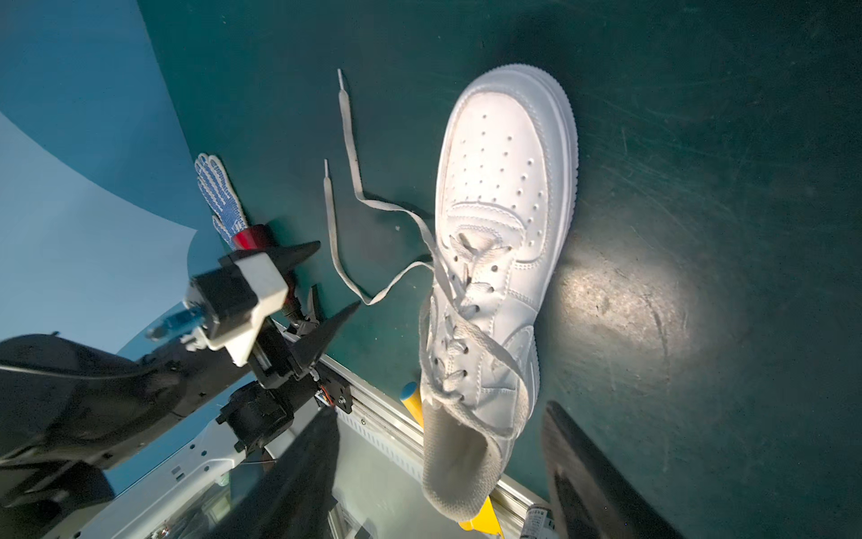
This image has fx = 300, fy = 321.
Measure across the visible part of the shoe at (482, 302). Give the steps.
Physical span ≈ 23.0 cm
Edge pixels: (456, 103), (505, 466)
Span in the image = √((505 - 456)² + (466 - 103)²) = 366 px
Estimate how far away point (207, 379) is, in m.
0.230
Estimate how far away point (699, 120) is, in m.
0.154
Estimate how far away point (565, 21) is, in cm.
17.1
